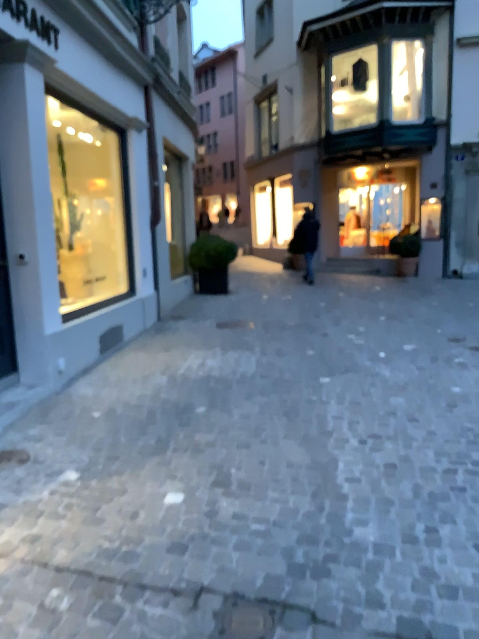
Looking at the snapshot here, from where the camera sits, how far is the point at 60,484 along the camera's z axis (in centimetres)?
275

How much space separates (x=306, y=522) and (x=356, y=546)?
0.85 ft

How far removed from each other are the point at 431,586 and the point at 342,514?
543 millimetres

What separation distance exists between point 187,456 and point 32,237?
2252 millimetres

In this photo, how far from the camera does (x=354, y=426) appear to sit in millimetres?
3486

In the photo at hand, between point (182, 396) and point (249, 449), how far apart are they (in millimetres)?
1077

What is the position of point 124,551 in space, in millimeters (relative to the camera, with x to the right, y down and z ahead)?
(-459, 965, 2176)

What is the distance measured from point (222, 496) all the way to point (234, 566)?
1.77 ft

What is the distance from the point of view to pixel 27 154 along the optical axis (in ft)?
13.5

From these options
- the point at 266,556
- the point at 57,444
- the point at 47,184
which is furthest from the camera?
the point at 47,184

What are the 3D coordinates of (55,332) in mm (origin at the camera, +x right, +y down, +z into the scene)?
(-1493, 159, 4383)

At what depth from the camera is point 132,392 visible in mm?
4219

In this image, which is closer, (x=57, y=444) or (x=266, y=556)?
(x=266, y=556)

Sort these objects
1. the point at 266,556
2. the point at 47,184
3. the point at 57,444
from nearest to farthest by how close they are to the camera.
the point at 266,556 → the point at 57,444 → the point at 47,184

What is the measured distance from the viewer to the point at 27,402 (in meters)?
3.97

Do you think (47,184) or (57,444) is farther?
(47,184)

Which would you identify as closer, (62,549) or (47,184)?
(62,549)

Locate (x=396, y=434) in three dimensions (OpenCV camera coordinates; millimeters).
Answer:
(983, 757, 3350)

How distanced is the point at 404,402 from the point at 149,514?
221cm

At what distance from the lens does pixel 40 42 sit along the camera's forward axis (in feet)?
13.4

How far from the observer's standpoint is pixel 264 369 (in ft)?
15.9

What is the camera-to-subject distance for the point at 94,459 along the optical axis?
3029 mm

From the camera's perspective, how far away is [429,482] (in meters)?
2.75
